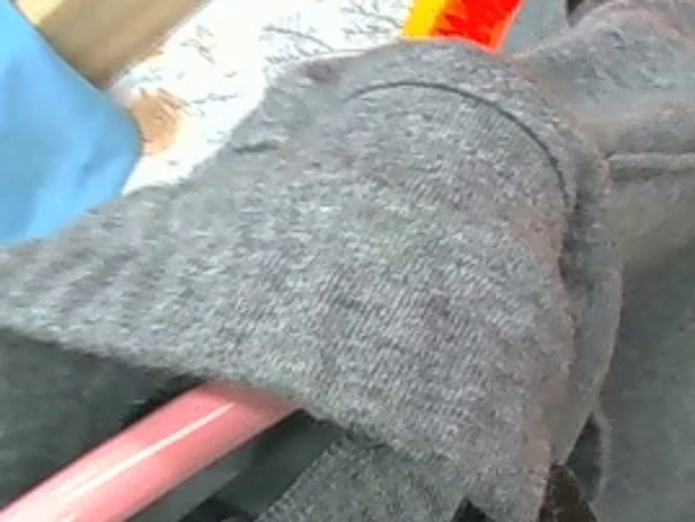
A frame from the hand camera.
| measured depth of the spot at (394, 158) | 126 mm |
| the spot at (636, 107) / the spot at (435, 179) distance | 51 mm |
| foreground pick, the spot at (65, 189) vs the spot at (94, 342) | the spot at (94, 342) |
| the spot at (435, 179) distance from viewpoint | 124 mm |
